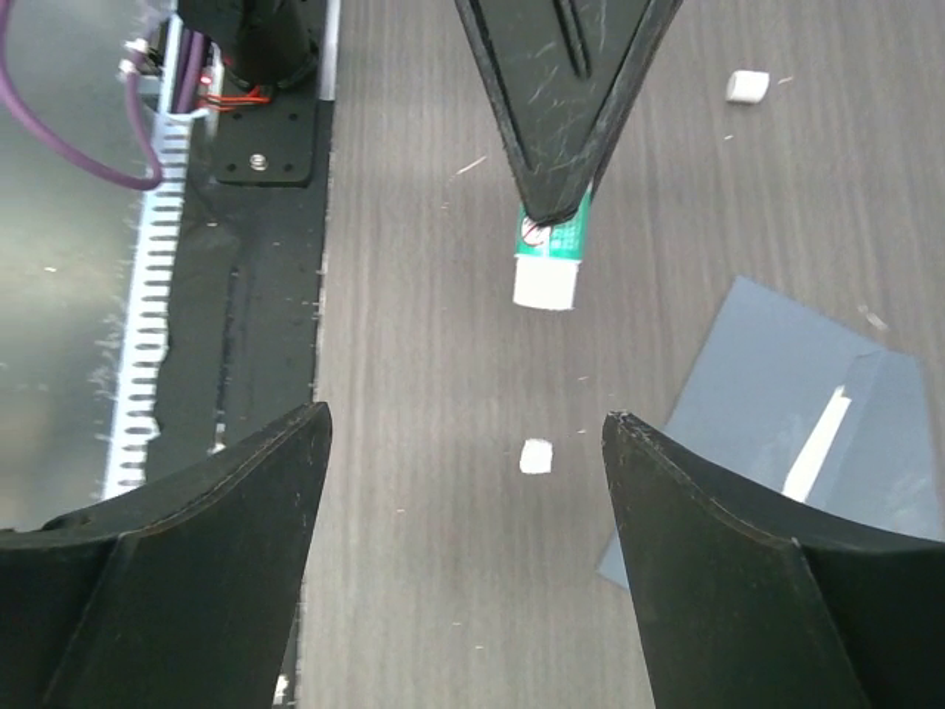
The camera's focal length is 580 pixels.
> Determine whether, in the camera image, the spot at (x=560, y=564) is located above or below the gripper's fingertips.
Below
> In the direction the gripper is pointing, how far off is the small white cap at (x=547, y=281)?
1.5 inches
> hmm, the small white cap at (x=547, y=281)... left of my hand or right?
Right
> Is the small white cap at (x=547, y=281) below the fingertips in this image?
No
